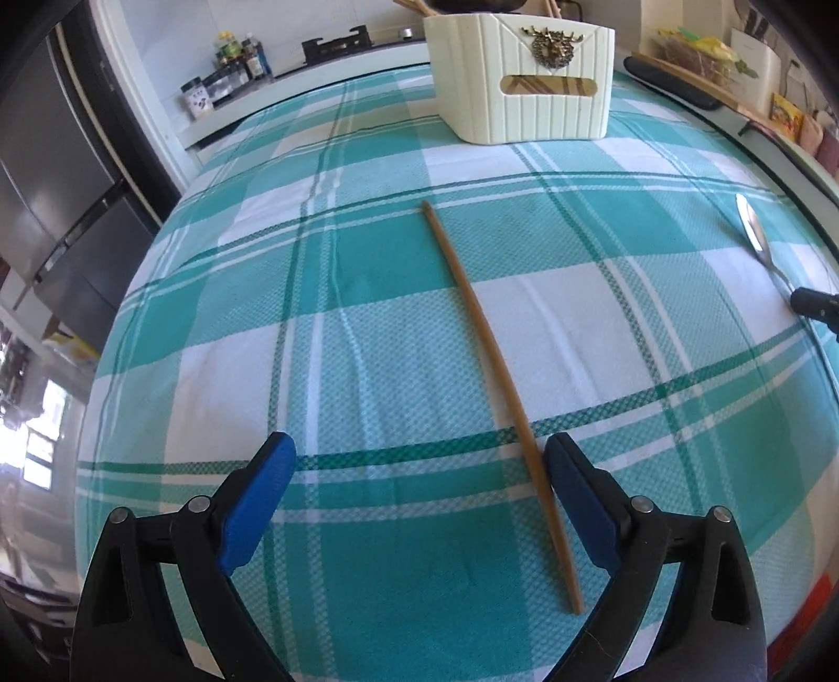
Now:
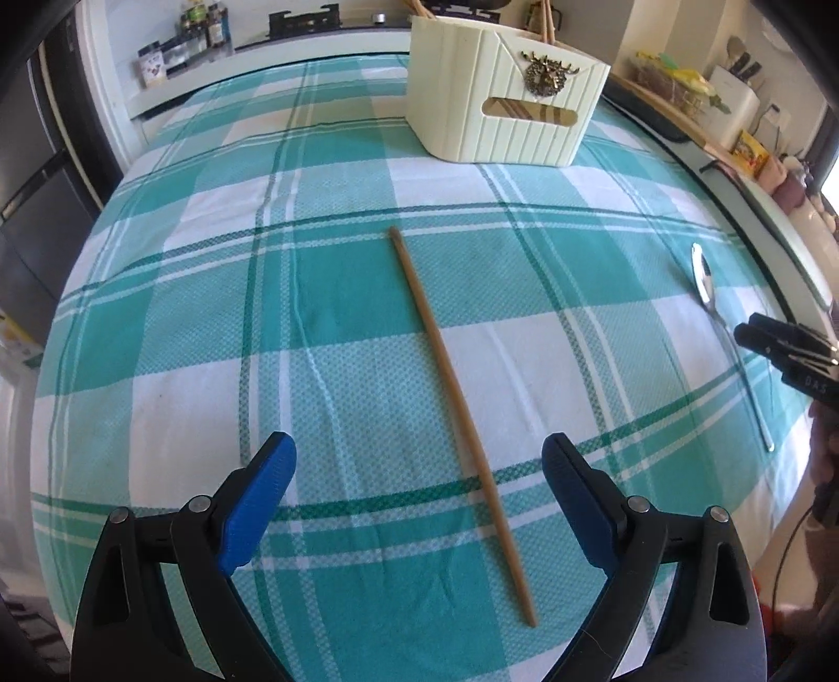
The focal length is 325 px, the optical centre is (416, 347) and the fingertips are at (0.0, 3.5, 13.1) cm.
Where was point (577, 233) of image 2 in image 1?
[614, 193]
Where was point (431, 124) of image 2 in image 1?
[458, 112]
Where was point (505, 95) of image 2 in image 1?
[519, 72]
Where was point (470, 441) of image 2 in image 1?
[504, 390]
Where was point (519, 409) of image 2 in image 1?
[558, 357]
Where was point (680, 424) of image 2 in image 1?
[747, 379]
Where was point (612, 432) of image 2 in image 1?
[668, 383]
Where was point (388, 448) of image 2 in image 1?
[414, 397]
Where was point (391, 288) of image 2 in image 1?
[424, 252]
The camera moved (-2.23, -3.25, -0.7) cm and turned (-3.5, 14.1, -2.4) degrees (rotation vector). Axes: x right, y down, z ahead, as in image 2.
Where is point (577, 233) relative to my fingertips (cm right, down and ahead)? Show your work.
In image 1: (614, 193)
Lens distortion: too large to triangulate
Depth by eye ~ 21.8 cm
Right of the camera ~ 12.4 cm
Down from the camera ~ -8.8 cm
From the fingertips = (right, down, depth) - fingertips = (12.4, -8.8, 21.8) - (0.0, 3.5, 13.1) = (12.4, -12.3, 8.7) cm
Would the fingertips close on that exact spot? no
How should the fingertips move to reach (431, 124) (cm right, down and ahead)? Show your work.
In image 1: (458, 112)
Lens distortion: too large to triangulate
Depth by eye ~ 22.9 cm
Right of the camera ~ 1.2 cm
Down from the camera ~ -19.0 cm
From the fingertips = (right, down, depth) - fingertips = (1.2, -19.0, 22.9) - (0.0, 3.5, 13.1) = (1.2, -22.5, 9.8) cm
Would the fingertips close on that exact spot? no
